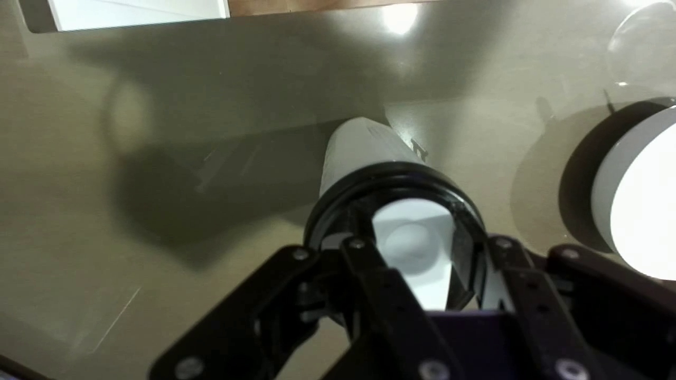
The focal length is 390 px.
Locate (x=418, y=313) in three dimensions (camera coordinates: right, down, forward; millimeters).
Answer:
(18, 28, 87)

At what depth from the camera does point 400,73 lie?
1.136 feet

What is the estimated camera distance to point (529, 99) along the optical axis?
1.177ft

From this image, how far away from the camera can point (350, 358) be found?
0.083m

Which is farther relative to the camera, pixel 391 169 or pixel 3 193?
pixel 3 193

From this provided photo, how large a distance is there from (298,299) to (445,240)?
7.7cm

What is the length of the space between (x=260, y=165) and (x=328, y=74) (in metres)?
0.107

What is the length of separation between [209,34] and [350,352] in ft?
1.046

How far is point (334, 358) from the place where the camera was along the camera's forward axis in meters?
0.465

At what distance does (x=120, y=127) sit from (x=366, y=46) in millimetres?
236

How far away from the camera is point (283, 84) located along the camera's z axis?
1.139 feet

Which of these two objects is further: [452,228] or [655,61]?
[655,61]

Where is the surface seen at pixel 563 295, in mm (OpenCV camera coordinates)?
(67, 31, 116)

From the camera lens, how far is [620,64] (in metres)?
0.350

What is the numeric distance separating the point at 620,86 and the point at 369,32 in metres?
0.237

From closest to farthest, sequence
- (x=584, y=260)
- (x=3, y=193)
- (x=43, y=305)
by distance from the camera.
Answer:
1. (x=584, y=260)
2. (x=3, y=193)
3. (x=43, y=305)

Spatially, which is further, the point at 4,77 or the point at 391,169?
the point at 4,77

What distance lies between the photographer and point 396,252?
0.545 ft

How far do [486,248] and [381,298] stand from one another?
5.5 centimetres

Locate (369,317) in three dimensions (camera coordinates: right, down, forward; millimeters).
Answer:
(7, 29, 89)

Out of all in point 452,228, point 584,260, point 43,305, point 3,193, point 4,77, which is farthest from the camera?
point 43,305

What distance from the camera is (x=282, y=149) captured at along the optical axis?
14.49 inches

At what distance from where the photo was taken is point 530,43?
340mm
